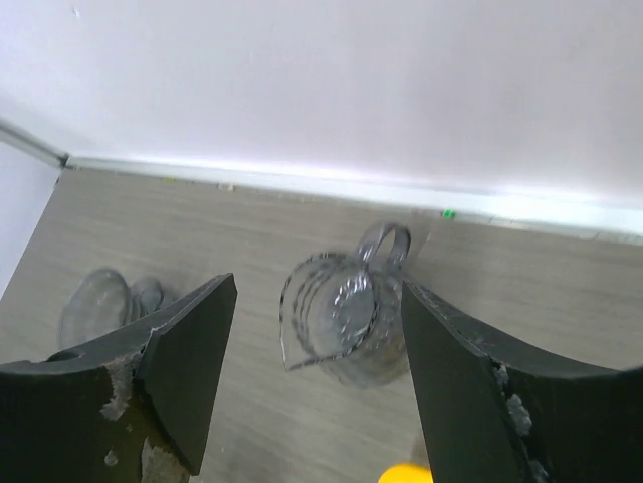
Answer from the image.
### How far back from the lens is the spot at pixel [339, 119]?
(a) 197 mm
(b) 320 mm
(b)

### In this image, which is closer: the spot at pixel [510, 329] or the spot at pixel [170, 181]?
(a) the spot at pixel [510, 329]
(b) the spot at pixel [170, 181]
(a)

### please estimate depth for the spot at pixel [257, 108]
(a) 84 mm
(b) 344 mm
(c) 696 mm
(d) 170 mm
(b)

